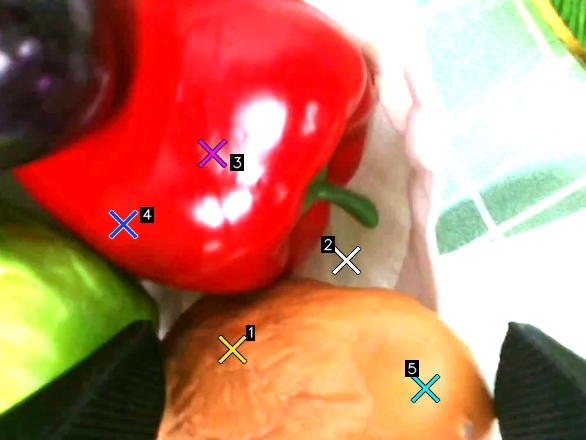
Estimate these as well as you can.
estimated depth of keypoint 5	0.107 m
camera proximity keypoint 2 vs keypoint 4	keypoint 4
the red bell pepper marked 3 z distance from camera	0.118 m
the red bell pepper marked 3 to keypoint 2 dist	0.083 m
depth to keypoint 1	0.121 m
